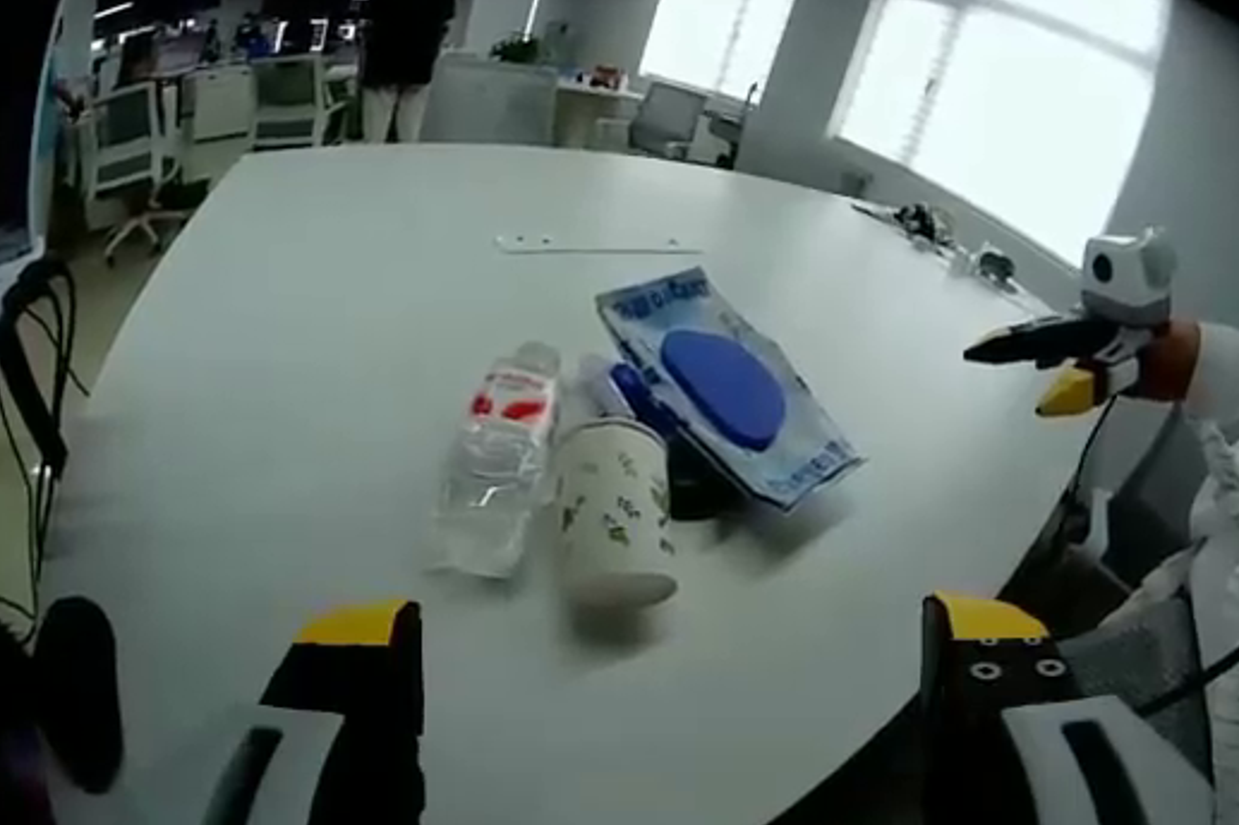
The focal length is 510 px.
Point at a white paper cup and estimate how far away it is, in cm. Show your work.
Location: (612, 461)
Edges: (604, 421), (621, 607)
Size in pixels = sqrt((621 - 604)^2 + (607 - 421)^2) = 187 px
True size: about 9.3 cm
Distance from the camera = focal length * true size / size in pixels = 510 * 9.3 / 187 = 25.4 cm
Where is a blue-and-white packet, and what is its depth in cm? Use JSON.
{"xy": [808, 454], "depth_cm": 33.3}
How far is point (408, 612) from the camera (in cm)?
9.2
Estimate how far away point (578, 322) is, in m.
0.47
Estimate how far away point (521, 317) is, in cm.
45.1
